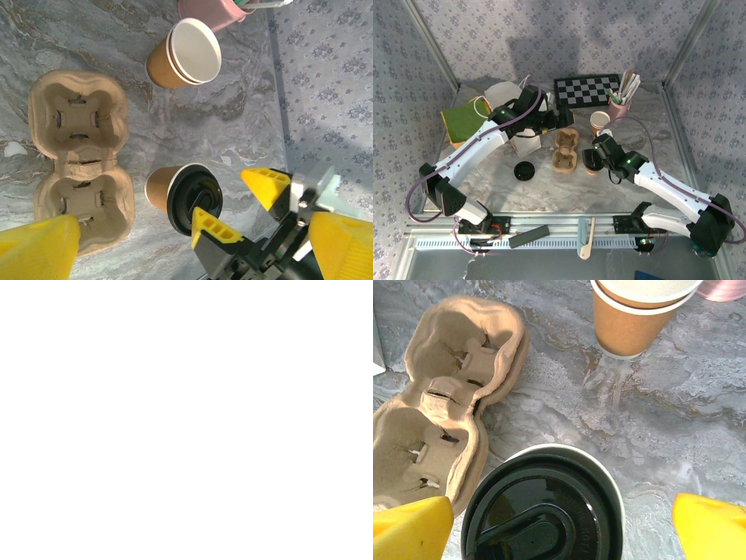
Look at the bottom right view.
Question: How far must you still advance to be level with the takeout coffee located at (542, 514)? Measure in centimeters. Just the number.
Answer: 1.4

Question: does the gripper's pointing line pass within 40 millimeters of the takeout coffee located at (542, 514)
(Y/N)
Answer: Y

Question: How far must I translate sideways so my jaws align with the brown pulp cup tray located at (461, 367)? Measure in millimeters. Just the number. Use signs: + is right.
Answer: -112

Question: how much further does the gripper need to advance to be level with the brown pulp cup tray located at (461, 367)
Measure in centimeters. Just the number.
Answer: 18.7

